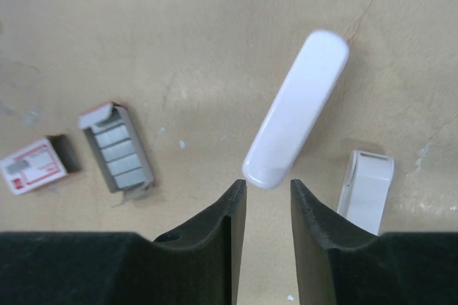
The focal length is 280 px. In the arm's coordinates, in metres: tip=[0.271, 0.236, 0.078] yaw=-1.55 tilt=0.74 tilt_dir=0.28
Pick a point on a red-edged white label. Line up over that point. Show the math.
Red-edged white label: at (32, 168)
Where the gripper would land: (276, 175)
Error right in the image ≈ -0.234 m
Error up in the image ≈ -0.013 m, ignoring height (the point only appears above the landing spot because of the viewpoint)
Image right, in the arm's axes = (cos(yaw), sin(yaw)) = (cos(-1.55), sin(-1.55)) = (0.021, -1.000)
Image up, in the arm's axes = (-sin(yaw), cos(yaw)) = (1.000, 0.021)
Move = error right × image right + error up × image up = -0.234 × (0.021, -1.000) + (-0.013) × (1.000, 0.021) = (-0.018, 0.234) m
Goal = tip + move = (0.271, 0.236) + (-0.018, 0.234) = (0.253, 0.470) m
Length of the move = √((-0.018)² + 0.234²) = 0.235 m
Lined up already (within 0.02 m)? 0.235 ≥ 0.02, so no
